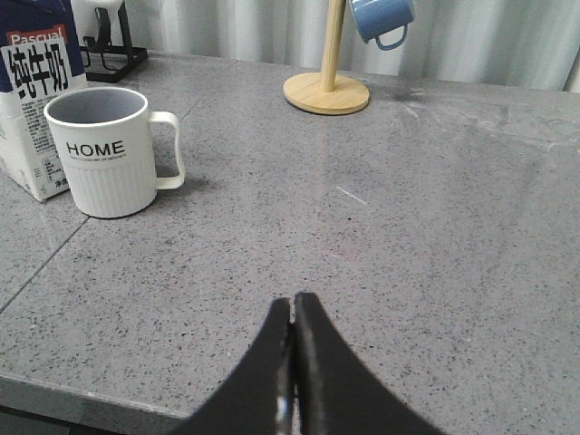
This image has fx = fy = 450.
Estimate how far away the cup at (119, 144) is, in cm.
40.4
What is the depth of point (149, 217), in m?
0.418
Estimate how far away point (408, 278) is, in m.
0.367
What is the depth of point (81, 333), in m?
0.311
